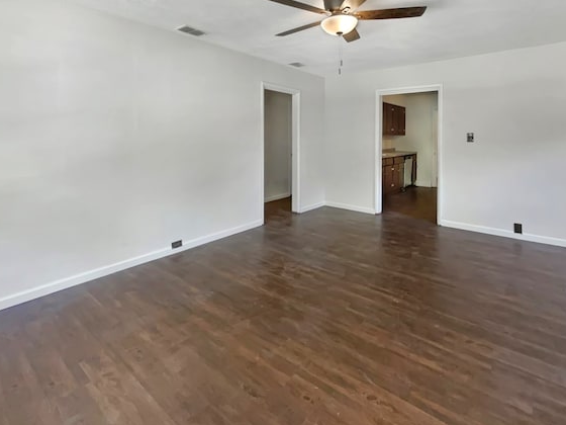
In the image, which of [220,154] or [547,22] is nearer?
[547,22]

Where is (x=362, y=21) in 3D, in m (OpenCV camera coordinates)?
(0.77, -1.84, 3.15)

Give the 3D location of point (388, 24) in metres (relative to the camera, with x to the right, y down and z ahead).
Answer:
(1.06, -1.87, 3.26)

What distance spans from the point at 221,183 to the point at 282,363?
2.87 meters

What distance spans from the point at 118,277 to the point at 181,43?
8.57ft

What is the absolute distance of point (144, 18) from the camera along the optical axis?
325 centimetres

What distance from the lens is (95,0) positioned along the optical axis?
2847 millimetres

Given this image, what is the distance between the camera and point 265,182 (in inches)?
278

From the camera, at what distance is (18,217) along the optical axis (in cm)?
284

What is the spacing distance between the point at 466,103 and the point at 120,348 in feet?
16.2

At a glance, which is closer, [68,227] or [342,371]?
[342,371]

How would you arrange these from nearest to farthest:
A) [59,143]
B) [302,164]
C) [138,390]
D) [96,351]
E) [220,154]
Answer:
[138,390] → [96,351] → [59,143] → [220,154] → [302,164]

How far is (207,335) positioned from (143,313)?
26.5 inches

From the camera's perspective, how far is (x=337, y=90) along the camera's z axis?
6013mm

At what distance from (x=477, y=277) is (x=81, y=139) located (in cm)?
394

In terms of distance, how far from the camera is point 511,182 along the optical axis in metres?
4.33

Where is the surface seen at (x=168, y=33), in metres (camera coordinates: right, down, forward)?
(-1.24, -1.93, 3.61)

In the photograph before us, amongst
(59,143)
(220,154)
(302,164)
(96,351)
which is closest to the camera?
(96,351)

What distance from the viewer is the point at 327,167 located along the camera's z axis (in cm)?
641

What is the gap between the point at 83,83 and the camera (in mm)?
3054

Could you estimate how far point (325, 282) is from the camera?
318 cm

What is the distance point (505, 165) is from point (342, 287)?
3052mm

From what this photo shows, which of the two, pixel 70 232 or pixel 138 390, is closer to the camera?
pixel 138 390
